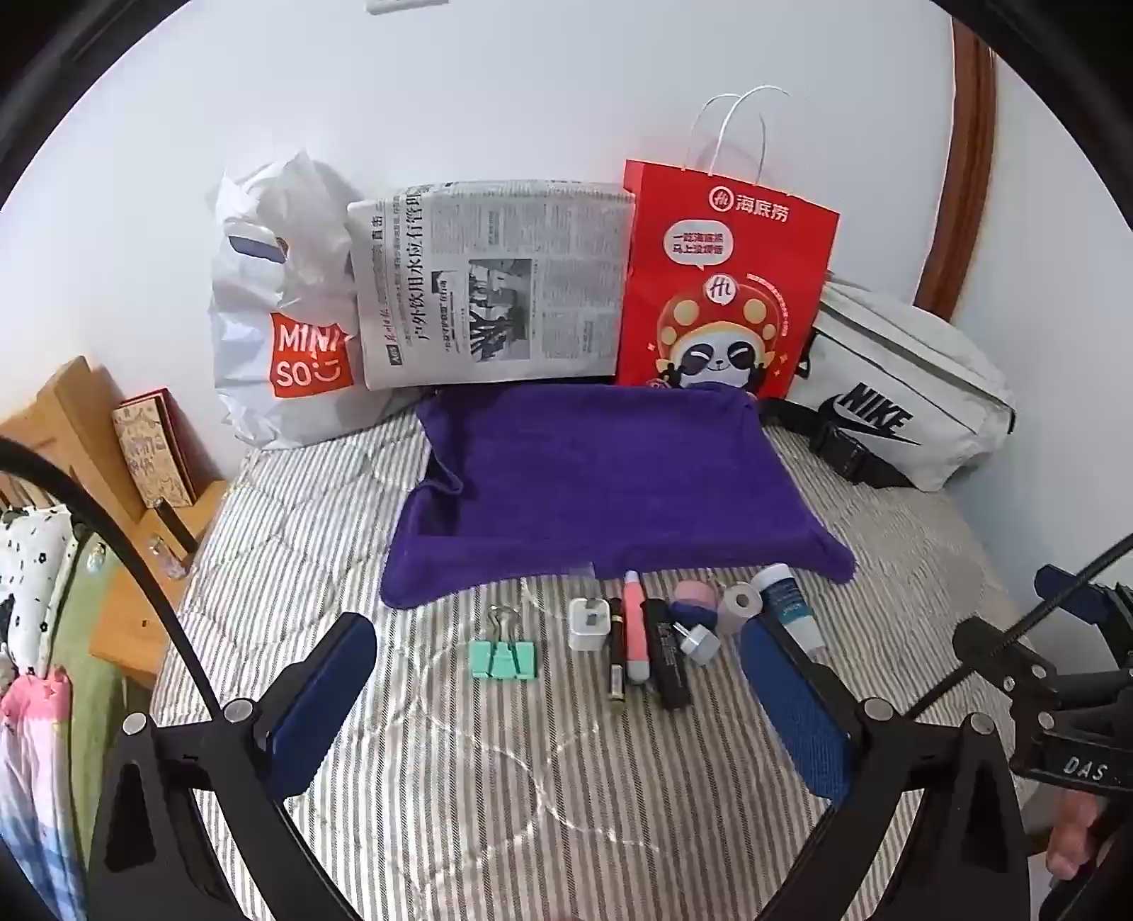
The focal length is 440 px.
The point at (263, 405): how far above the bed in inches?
About 2.8 in.
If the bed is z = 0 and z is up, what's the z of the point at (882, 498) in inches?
About 0.0 in.
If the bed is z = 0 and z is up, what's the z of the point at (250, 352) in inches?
About 5.0 in.
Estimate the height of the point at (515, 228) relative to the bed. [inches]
About 8.0 in.
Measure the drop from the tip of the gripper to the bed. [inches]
About 6.4 in.
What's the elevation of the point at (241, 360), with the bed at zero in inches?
About 4.7 in.
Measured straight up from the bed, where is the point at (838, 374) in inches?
About 3.5 in.
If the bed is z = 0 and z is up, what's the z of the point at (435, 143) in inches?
About 11.6 in.
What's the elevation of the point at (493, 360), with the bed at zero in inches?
About 2.9 in.
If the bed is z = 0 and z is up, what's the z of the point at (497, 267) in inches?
About 6.4 in.
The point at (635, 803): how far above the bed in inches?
About 0.0 in.
